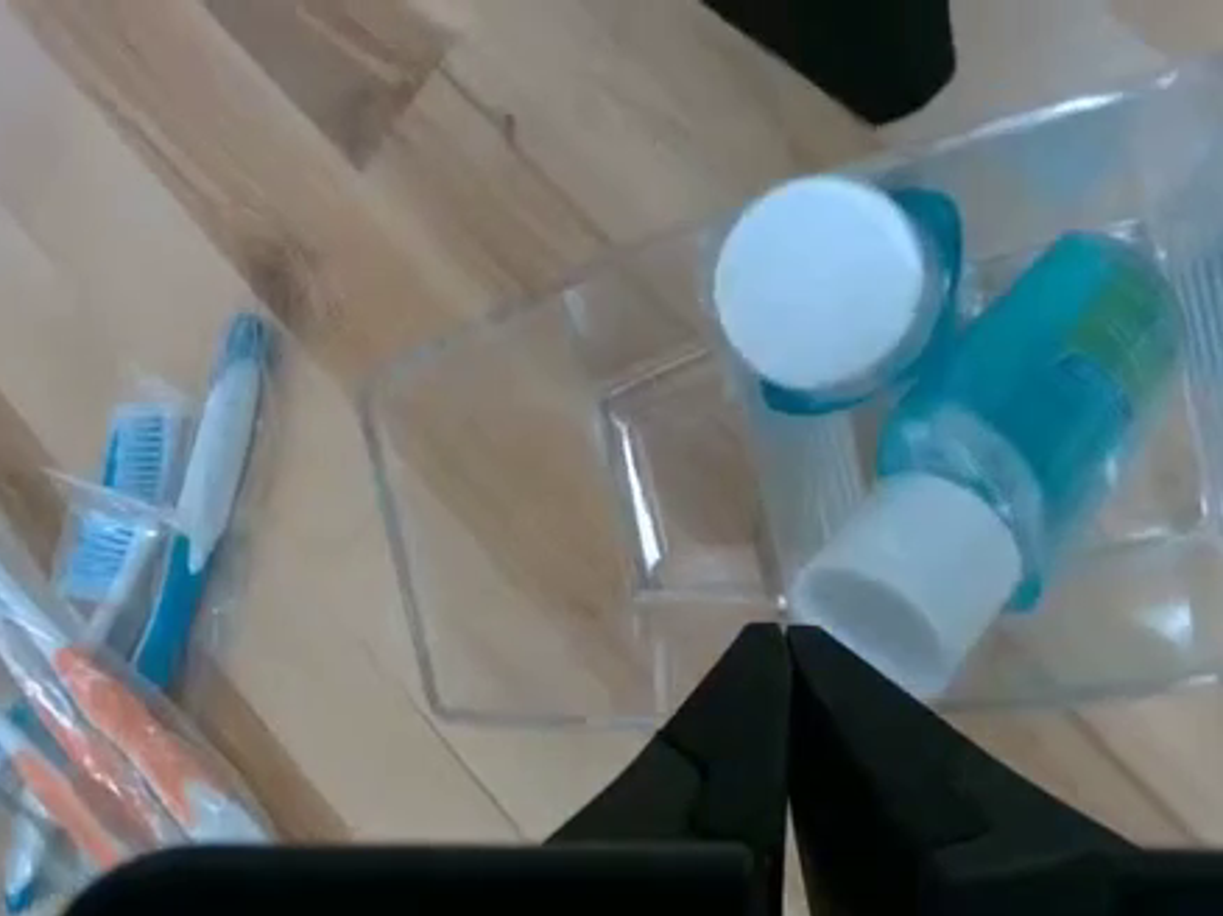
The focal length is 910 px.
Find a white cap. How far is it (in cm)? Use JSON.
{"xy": [906, 585], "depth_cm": 10.6}
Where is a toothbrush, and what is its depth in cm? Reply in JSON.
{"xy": [235, 389], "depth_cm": 23.4}
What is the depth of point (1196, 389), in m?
0.171
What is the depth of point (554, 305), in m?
0.210
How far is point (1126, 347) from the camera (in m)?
0.139
